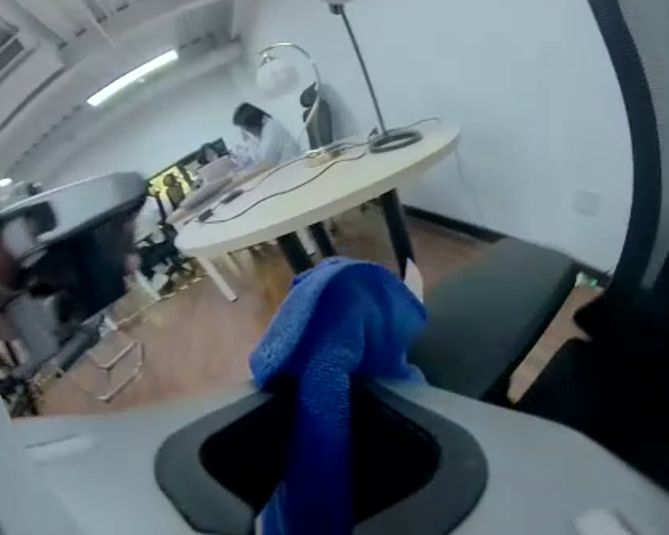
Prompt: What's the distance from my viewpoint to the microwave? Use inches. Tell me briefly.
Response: I can't tell, because I don't see any microwave.

